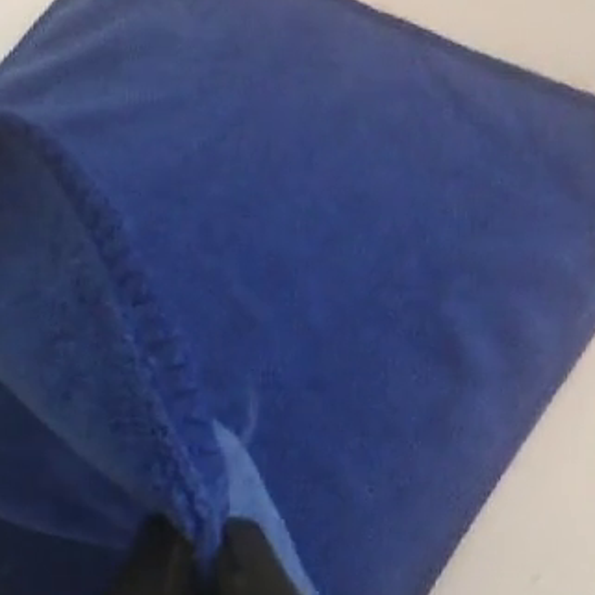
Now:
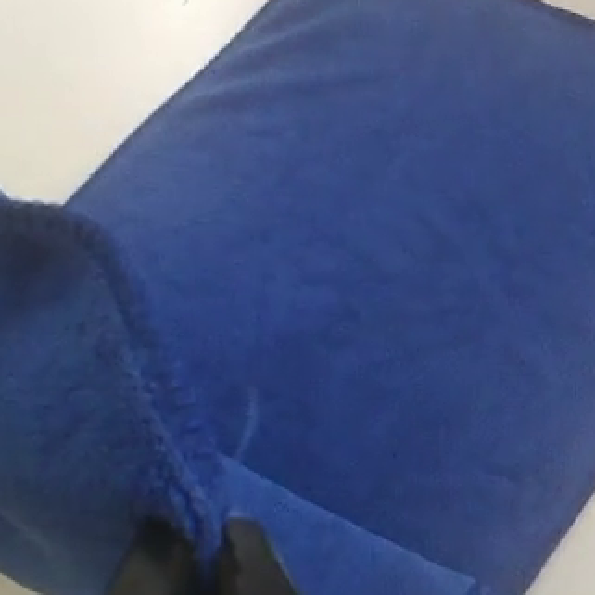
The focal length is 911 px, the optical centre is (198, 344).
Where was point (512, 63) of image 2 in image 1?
[328, 84]
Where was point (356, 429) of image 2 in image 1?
hidden
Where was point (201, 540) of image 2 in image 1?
on the gripper
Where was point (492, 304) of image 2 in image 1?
[297, 401]
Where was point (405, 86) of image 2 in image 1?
[205, 117]
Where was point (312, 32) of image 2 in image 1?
[99, 48]
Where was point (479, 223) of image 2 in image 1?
[285, 295]
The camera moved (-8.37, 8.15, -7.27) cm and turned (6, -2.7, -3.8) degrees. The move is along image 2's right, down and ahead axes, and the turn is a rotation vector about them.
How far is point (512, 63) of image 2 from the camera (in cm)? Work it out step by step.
Same point in image 1: (328, 84)
Lens distortion: small
With the camera's turn undone = (328, 84) rotated by (-6, 2.7, 3.8) degrees = (382, 193)
Parallax in x = 382 - 512 = -130 px
Pixels from centre = 382 - 198 = 184 px
Depth = (focal length * move right - pixels from centre * move ahead) / parallax = (911 * (-8.37) - 184 * (-7.27)) / (-130) = (-7625.07 - (-1337.68)) / (-130) = -6287.39 / (-130) = 48.4 cm
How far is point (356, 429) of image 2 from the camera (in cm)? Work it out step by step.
Same point in image 1: hidden, so can't triangulate
Estimated depth ≈ 40.9 cm
